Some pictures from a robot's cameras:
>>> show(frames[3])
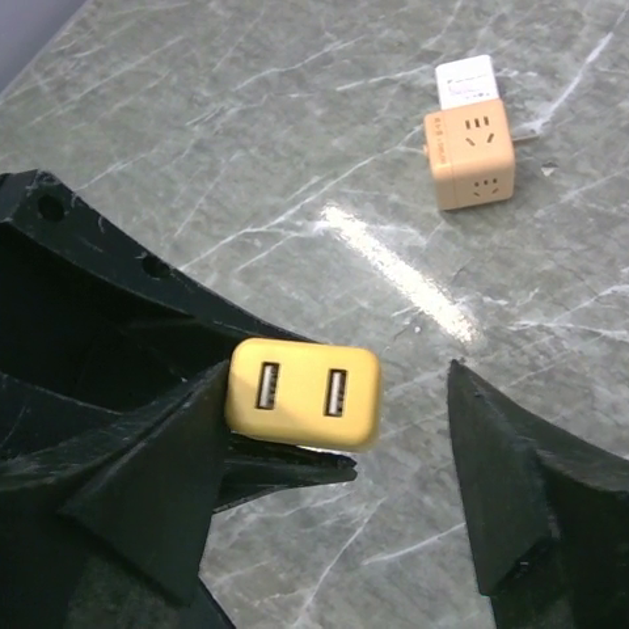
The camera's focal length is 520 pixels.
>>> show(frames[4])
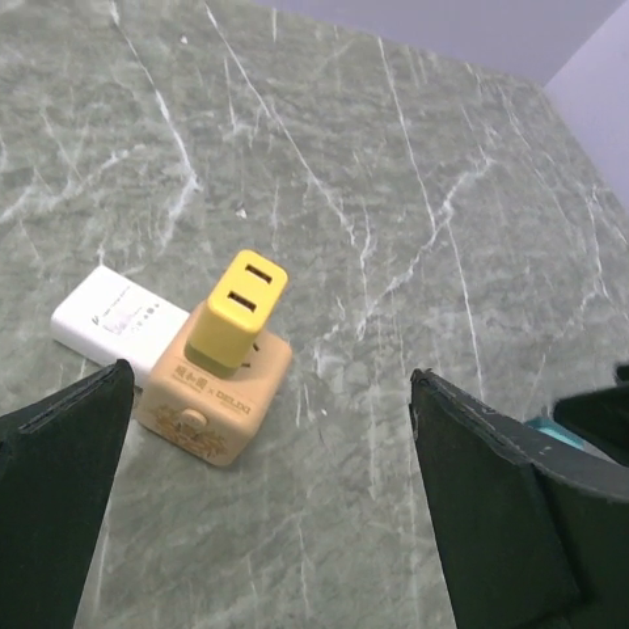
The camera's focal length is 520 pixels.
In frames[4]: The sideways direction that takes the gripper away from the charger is right.
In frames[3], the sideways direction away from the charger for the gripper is left.
